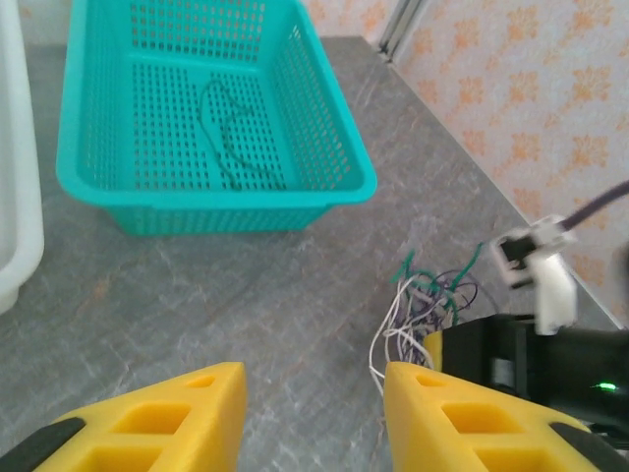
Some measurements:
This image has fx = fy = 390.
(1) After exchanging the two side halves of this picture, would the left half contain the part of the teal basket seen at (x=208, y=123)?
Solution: no
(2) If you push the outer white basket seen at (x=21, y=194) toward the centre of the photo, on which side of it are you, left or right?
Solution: left
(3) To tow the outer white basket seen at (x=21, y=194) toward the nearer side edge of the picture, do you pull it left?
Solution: yes
